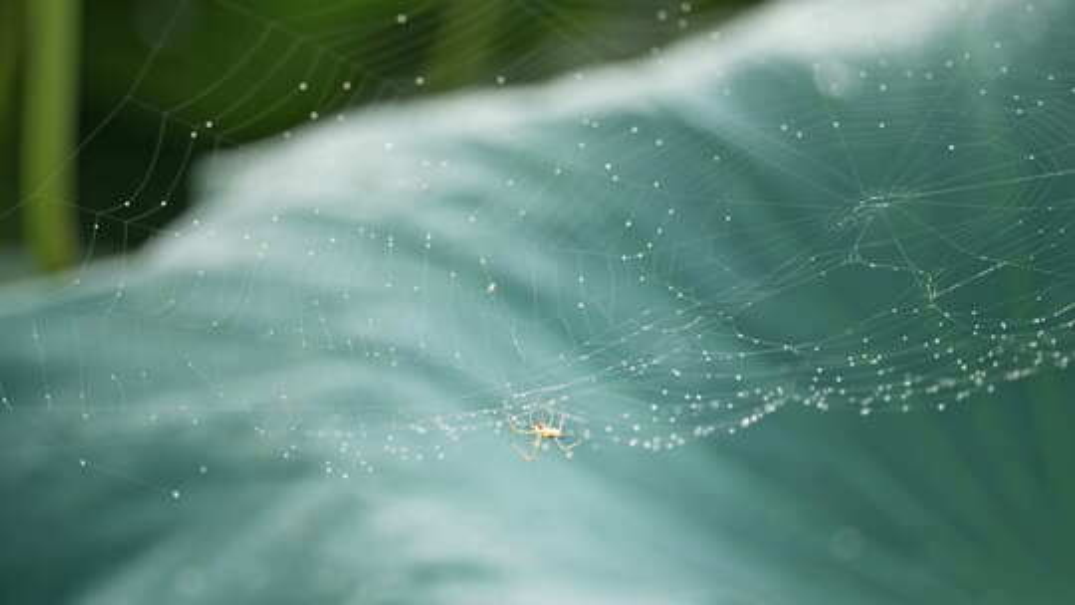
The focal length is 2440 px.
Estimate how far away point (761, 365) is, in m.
0.46
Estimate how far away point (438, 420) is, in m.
0.44
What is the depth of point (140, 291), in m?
0.46
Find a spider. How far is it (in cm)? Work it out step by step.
Position in the image: (542, 434)
Edge pixels: (508, 426), (578, 440)
Apparent size = √((578 − 508)² + (440 − 426)²) = 71 px
True size ≈ 1.3 cm
Distance = focal length × true size ÷ apparent size = 2440 × 1.3 ÷ 71 = 44.7 cm
